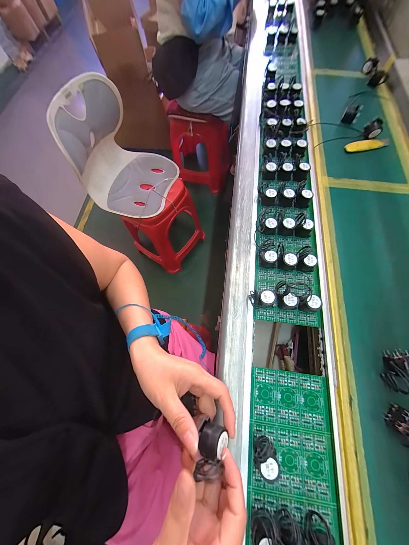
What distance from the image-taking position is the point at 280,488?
22.7 cm

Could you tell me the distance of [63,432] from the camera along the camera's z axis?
0.197 m

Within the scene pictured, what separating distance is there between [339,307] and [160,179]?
85.8 centimetres

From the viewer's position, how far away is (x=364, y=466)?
21.8 centimetres

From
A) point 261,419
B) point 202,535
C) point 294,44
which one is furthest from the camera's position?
point 294,44

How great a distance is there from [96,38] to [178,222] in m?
1.304

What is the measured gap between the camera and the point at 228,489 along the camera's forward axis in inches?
6.18

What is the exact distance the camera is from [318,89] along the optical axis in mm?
448

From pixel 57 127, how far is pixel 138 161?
393mm

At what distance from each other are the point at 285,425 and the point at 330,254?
26.6 cm

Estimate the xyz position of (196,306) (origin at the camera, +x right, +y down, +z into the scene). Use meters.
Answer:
(-0.045, 0.196, 1.059)

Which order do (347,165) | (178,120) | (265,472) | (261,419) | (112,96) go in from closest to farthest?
(265,472)
(261,419)
(347,165)
(112,96)
(178,120)

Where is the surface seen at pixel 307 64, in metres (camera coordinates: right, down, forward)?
(0.258, -0.523, 0.459)

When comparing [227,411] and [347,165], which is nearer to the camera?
[227,411]

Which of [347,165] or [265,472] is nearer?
[265,472]

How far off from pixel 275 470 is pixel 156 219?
2.559 ft

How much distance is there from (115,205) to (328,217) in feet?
2.581

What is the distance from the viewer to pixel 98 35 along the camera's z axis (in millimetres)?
1188

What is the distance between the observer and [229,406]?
0.193 m

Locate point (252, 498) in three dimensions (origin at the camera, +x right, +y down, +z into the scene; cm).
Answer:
(6.0, 28.0, 22.6)

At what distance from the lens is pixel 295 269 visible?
1.033 ft

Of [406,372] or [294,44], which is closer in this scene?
[406,372]

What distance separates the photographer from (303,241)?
0.335 meters
